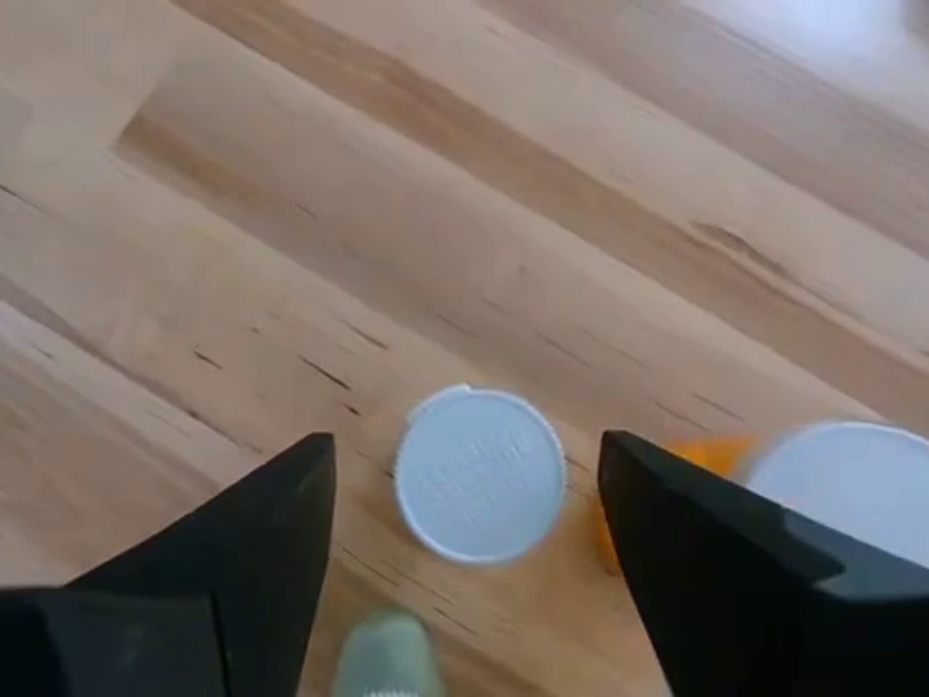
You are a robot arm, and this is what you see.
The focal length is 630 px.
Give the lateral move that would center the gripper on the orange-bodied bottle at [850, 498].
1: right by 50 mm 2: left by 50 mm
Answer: 1: right by 50 mm
